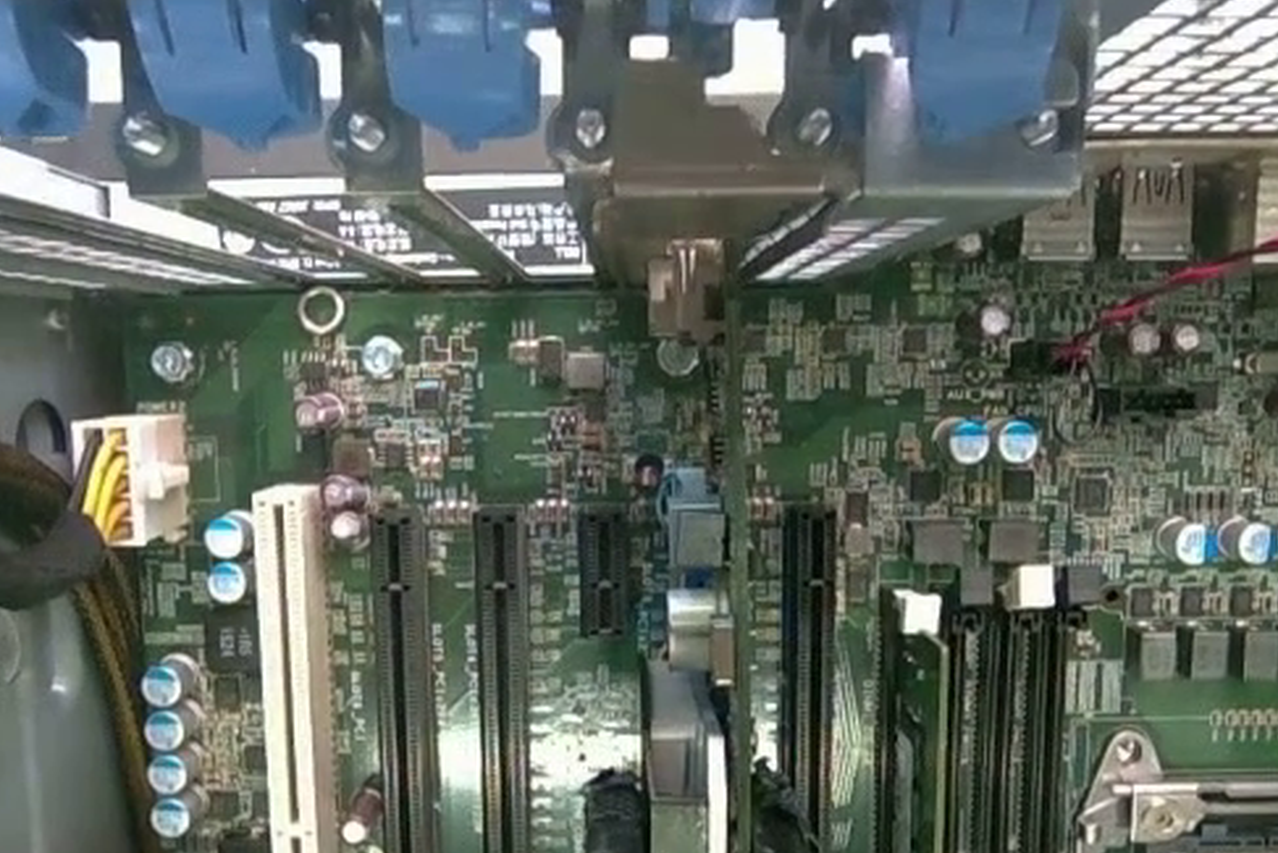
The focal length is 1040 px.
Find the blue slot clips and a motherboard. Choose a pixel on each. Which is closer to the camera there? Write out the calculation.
Blue slot clips: pixel (463, 53), depth ≈ 8.1 cm
Motherboard: pixel (1053, 499), depth ≈ 20.7 cm
Comparison: 8.1 < 20.7
Closer to the camera: blue slot clips
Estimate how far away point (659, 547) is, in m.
0.208
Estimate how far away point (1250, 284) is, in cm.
20.1
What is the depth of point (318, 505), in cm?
20.1
